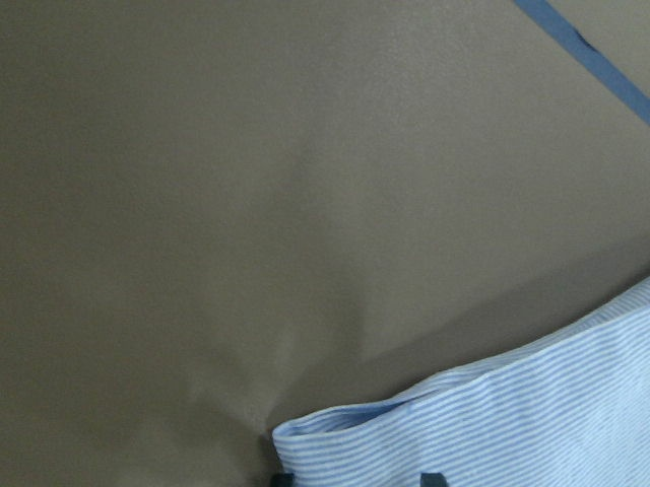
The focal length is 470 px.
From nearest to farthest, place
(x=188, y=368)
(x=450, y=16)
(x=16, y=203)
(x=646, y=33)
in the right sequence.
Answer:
(x=16, y=203) < (x=188, y=368) < (x=450, y=16) < (x=646, y=33)

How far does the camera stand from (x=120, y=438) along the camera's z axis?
13.5cm

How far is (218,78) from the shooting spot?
0.136 metres

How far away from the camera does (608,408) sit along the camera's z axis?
0.655 feet

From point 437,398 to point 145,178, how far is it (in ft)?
0.386

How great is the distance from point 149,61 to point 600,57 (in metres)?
0.176

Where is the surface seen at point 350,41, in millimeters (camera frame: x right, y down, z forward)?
(8, -66, 151)

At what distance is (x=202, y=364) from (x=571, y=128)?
16.6 centimetres

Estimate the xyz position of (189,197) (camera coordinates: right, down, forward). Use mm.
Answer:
(-39, -14, 135)

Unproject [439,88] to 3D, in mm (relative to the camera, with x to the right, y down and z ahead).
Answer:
(40, -55, 164)

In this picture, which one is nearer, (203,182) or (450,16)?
(203,182)

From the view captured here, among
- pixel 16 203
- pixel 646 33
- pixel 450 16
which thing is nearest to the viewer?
pixel 16 203

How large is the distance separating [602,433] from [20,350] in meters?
0.218

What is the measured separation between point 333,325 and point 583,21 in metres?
0.155

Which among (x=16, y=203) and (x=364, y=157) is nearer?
(x=16, y=203)

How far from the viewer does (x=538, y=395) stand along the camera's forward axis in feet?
0.595

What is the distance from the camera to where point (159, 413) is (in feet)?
0.452

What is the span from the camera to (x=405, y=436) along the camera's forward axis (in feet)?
0.518

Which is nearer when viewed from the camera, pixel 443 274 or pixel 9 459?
pixel 9 459

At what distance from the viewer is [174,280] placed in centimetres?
13.4

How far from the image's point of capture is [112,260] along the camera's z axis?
0.128 metres

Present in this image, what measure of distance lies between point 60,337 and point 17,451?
0.032 metres

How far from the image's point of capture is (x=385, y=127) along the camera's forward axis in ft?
0.518
